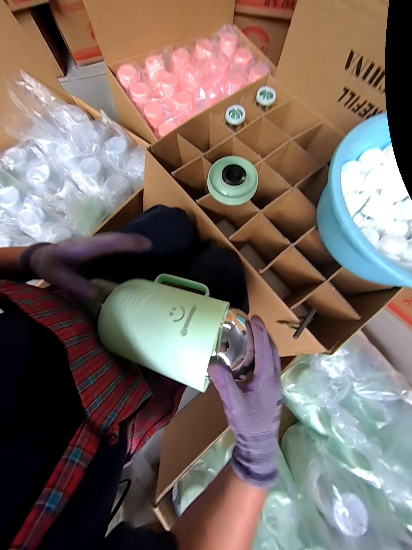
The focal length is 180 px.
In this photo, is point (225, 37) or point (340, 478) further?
point (225, 37)

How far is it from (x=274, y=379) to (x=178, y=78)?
44.82 inches

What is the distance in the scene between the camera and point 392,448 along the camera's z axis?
48.7 cm

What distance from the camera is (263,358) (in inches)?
9.32

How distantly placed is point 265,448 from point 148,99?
1096 millimetres

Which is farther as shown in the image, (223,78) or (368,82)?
(223,78)

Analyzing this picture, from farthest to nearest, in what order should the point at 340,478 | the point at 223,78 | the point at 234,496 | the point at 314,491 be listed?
the point at 223,78 → the point at 314,491 → the point at 340,478 → the point at 234,496

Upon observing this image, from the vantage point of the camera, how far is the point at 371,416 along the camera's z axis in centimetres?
47.0

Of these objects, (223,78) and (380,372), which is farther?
(223,78)

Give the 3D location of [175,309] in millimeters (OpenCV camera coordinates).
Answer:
(-41, 46, 250)

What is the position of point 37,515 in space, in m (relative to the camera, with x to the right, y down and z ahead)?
(-0.113, 0.162, 0.124)

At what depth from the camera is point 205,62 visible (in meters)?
0.80

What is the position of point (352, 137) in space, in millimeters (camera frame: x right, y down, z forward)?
(286, -267, 360)

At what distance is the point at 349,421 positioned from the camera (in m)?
0.45

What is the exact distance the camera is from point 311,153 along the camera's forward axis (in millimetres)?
608

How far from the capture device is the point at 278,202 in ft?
1.83

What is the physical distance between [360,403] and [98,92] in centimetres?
186.4

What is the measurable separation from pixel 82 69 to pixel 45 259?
1474mm

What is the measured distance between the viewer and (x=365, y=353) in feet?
1.68

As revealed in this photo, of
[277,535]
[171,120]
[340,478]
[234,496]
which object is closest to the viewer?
[234,496]

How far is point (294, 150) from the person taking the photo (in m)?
0.55

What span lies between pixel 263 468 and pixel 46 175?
3.042 feet

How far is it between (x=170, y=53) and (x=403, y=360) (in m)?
1.71
